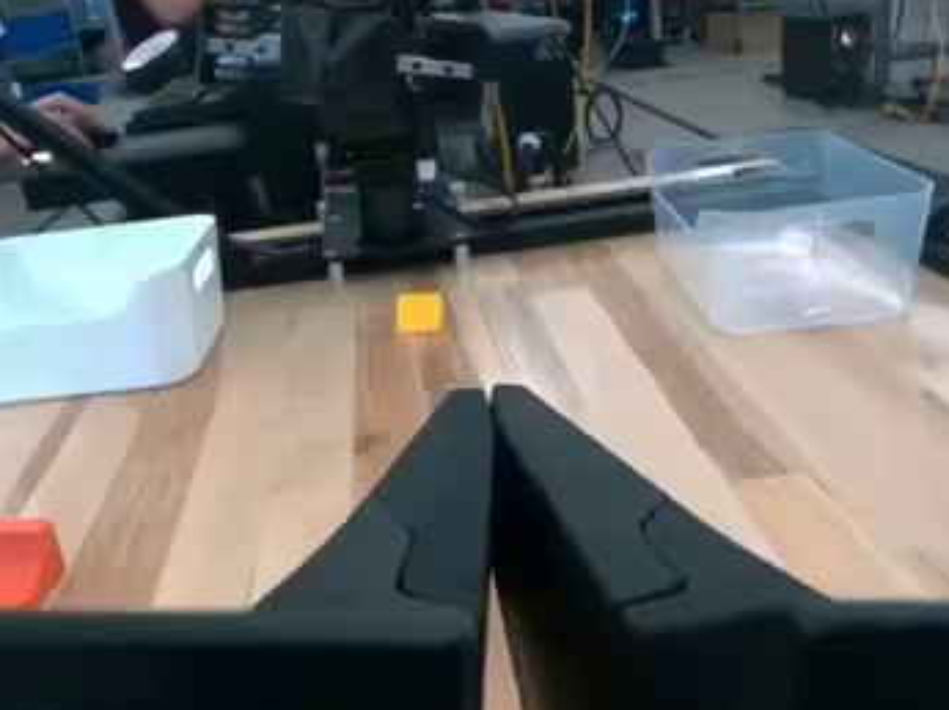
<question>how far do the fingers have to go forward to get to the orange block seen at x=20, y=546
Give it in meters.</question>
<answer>0.230 m.</answer>
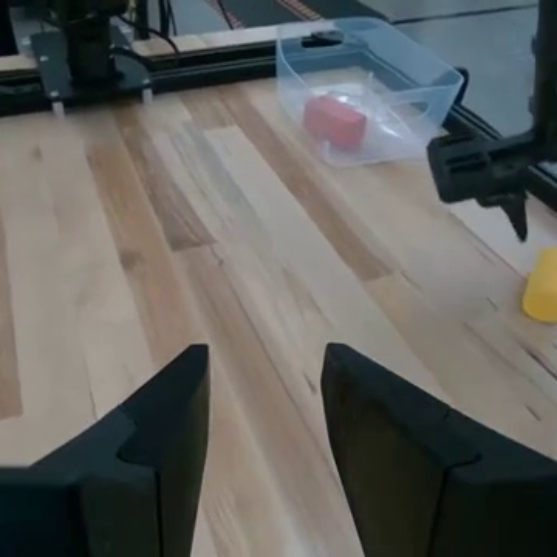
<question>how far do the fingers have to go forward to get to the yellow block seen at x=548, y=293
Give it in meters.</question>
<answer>0.242 m.</answer>
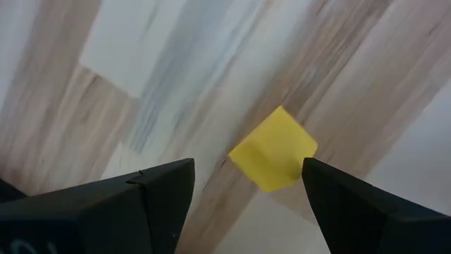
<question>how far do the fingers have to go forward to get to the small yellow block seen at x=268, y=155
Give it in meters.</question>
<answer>0.007 m.</answer>
